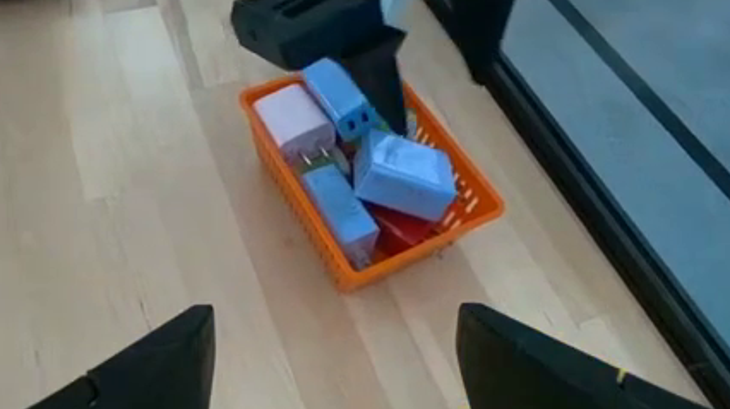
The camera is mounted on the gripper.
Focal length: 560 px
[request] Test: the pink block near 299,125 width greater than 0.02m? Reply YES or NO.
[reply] YES
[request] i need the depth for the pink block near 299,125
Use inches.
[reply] 13.9in
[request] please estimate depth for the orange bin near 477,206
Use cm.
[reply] 35.0cm
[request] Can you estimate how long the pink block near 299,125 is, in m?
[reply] 0.051m
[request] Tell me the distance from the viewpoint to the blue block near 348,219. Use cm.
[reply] 33.5cm
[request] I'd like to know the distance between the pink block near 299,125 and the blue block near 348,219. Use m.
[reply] 0.069m
